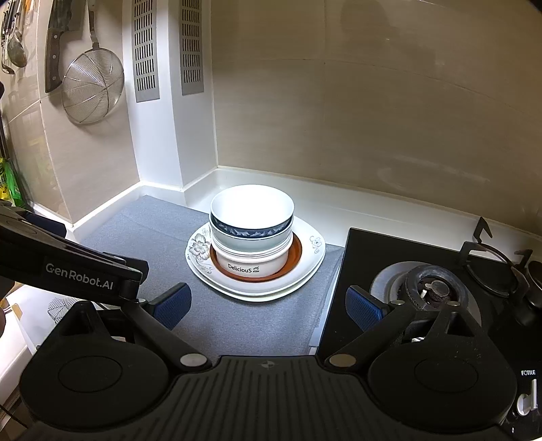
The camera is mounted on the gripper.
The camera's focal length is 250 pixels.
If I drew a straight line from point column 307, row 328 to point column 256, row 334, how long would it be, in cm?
6cm
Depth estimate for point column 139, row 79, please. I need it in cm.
42cm
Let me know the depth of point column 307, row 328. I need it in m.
0.30m
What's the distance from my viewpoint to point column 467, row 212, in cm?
45cm
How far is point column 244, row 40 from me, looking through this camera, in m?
0.45m
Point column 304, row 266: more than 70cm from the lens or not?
no
